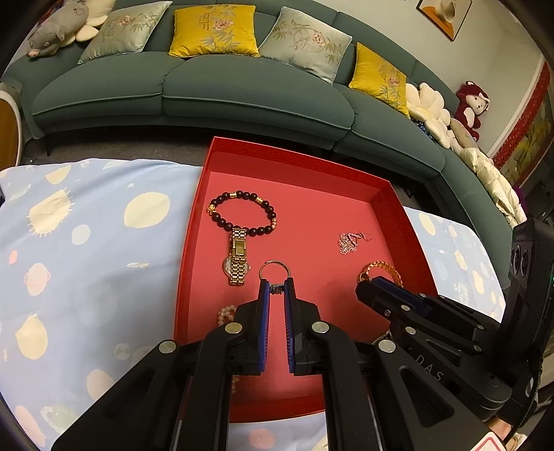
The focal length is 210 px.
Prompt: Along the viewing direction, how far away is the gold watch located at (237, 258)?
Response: I'd estimate 18 centimetres.

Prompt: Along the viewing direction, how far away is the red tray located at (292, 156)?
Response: I'd estimate 23 centimetres.

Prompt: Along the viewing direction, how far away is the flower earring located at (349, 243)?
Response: I'd estimate 24 centimetres.

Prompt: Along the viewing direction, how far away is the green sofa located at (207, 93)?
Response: I'd estimate 55 centimetres.

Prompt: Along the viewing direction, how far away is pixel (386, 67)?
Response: I'd estimate 86 centimetres.

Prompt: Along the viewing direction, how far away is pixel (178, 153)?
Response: I'd estimate 81 centimetres.

